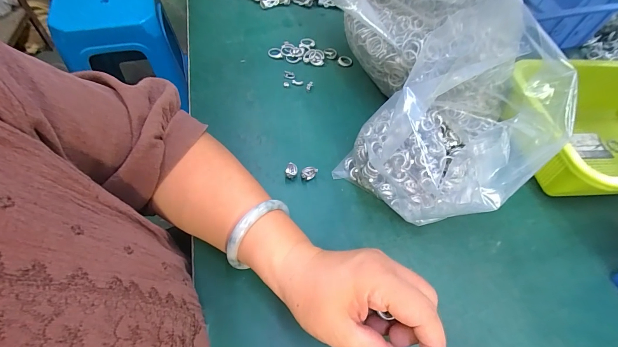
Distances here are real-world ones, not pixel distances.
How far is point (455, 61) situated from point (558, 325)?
279 mm

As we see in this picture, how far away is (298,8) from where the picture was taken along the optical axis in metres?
0.548

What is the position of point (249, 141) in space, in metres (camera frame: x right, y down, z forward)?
(-0.074, -0.039, 0.372)

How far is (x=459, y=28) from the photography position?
0.328 m

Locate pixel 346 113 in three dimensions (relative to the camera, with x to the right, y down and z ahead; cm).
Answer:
(5.1, -8.2, 41.2)

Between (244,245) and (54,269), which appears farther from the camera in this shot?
(244,245)

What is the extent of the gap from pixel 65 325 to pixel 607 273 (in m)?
0.472

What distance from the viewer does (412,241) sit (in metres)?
0.322

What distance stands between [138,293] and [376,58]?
33.1cm

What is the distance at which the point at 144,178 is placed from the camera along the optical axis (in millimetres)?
245

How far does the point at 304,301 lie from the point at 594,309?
30.6 cm

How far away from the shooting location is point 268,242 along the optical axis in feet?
0.760

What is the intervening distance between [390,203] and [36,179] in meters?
0.271

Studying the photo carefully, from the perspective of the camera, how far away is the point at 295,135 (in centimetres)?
38.1

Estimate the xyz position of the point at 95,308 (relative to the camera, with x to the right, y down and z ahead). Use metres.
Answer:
(-0.110, 0.069, 0.154)

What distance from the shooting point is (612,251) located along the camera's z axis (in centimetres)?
33.5

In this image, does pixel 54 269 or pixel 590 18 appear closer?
pixel 54 269

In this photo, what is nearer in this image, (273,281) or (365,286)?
(365,286)

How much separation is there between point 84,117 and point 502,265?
397mm

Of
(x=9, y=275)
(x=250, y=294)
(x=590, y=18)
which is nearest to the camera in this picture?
(x=9, y=275)

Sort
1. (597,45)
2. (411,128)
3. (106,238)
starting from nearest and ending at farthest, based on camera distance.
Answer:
(106,238) → (411,128) → (597,45)

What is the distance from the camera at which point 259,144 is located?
1.221 feet

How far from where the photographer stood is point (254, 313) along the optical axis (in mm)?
268
